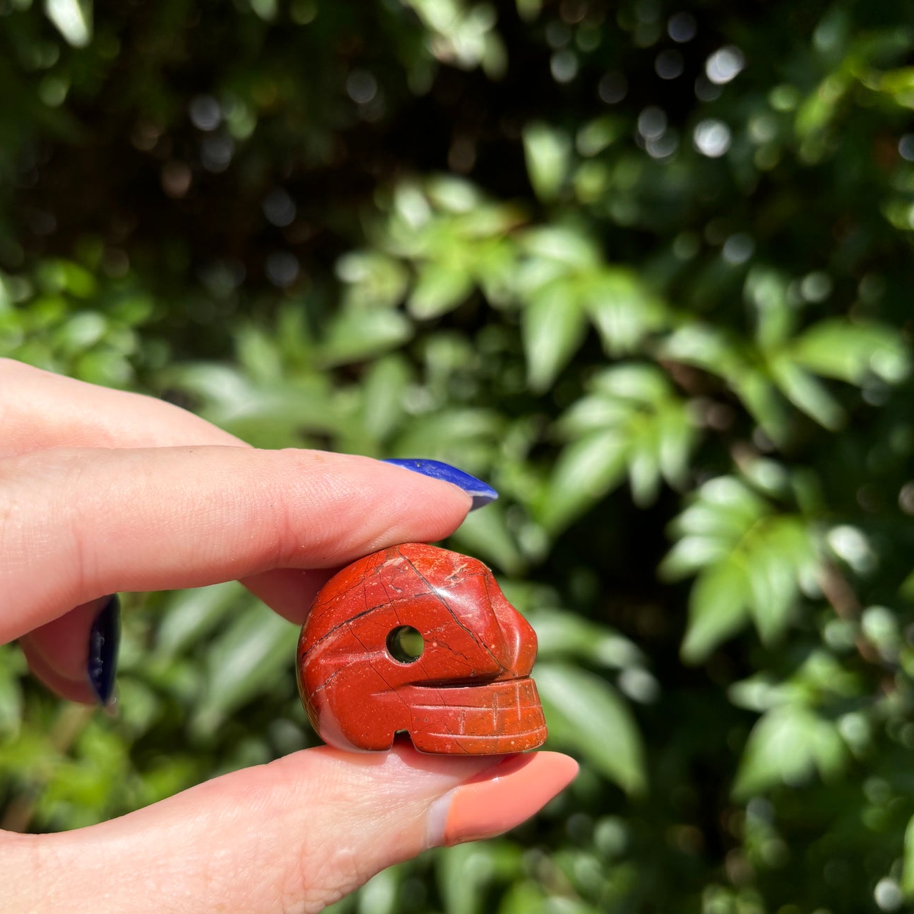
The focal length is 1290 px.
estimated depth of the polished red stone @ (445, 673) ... 15.5 cm
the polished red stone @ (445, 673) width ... 2.9 cm
